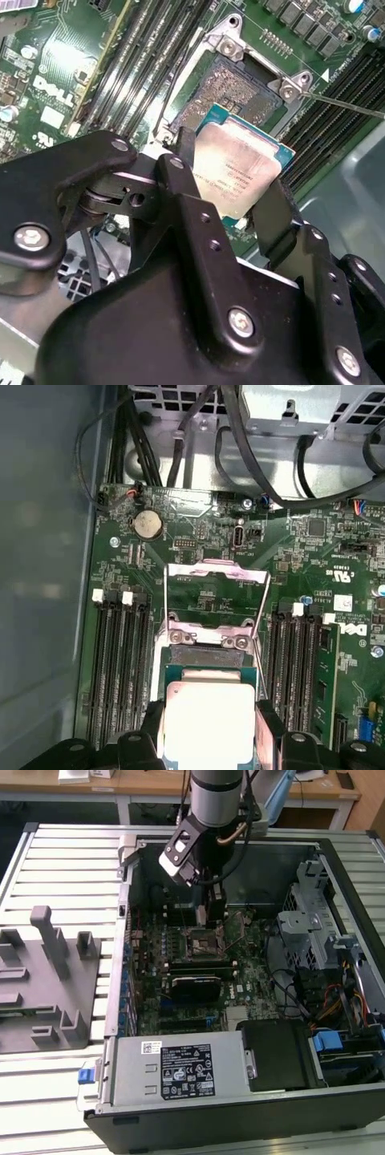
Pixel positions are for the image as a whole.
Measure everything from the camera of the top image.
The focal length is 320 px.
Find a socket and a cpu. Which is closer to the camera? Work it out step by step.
Socket: pixel (231, 83), depth ≈ 19.8 cm
Cpu: pixel (241, 170), depth ≈ 14.8 cm
Comparison: 14.8 < 19.8
Answer: cpu
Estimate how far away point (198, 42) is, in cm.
18.6
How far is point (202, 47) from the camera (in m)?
0.188
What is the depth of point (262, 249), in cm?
13.5
